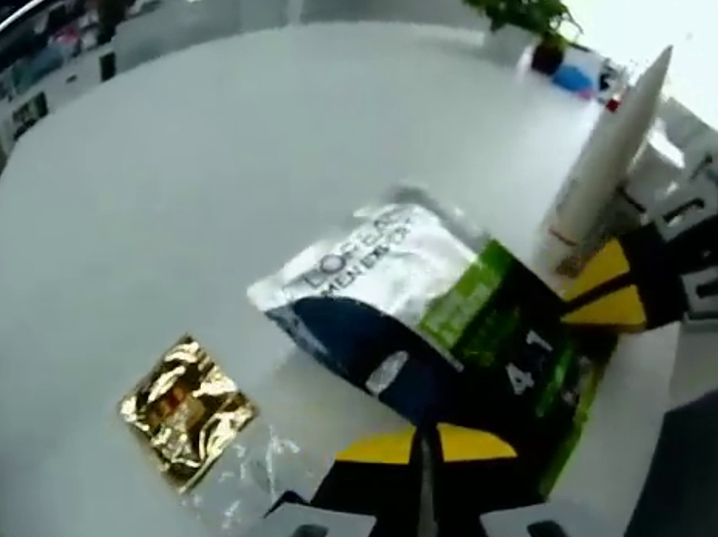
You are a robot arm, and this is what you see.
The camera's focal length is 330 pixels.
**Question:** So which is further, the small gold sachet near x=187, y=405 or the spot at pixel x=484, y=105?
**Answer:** spot at pixel x=484, y=105

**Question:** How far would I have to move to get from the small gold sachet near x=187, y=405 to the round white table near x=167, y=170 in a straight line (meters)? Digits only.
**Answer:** 0.227

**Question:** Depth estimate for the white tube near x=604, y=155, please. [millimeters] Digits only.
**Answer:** 140

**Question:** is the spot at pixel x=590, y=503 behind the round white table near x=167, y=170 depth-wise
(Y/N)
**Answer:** N

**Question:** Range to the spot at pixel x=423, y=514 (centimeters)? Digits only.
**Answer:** 11.3

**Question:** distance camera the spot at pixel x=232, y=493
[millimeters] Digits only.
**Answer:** 116

